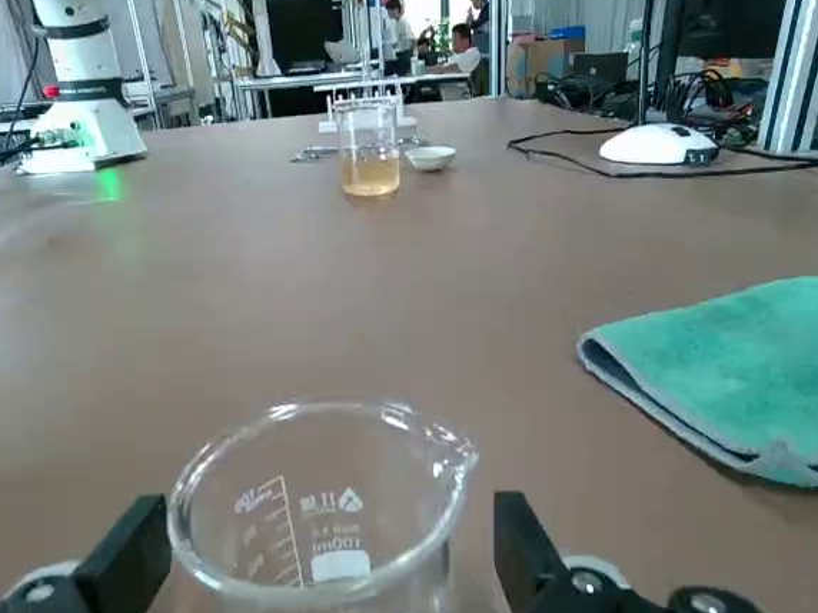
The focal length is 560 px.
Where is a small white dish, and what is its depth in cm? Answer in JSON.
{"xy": [429, 159], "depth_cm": 72.0}
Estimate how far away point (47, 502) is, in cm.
21.5
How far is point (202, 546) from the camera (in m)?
0.130
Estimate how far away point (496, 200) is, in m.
0.583
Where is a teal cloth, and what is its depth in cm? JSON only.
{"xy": [725, 370], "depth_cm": 23.8}
